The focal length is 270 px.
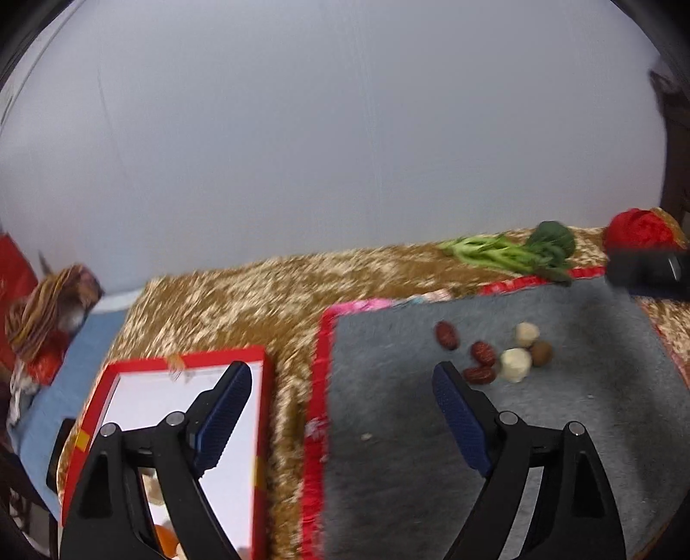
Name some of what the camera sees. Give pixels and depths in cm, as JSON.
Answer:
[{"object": "box", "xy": [242, 431], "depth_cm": 20.7}]

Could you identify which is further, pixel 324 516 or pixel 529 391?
pixel 529 391

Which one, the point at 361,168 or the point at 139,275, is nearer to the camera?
the point at 361,168

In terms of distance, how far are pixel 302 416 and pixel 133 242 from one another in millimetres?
482

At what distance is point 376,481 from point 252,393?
0.15 meters

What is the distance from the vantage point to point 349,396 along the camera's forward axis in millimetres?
215

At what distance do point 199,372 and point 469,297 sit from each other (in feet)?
1.05

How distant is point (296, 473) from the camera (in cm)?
17.0

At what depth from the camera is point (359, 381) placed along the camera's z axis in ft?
0.74

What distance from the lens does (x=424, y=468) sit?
158 mm

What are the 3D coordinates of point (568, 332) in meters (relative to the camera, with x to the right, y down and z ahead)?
(0.244, 0.044, 0.208)

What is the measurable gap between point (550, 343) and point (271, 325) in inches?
12.30

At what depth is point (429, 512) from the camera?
0.421ft

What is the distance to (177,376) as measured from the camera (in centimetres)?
26.8

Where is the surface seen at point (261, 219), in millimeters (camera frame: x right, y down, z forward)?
(-123, -109, 380)

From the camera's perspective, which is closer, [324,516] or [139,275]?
[324,516]

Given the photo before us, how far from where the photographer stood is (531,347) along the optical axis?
0.20 m

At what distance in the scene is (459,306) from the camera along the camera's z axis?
269mm
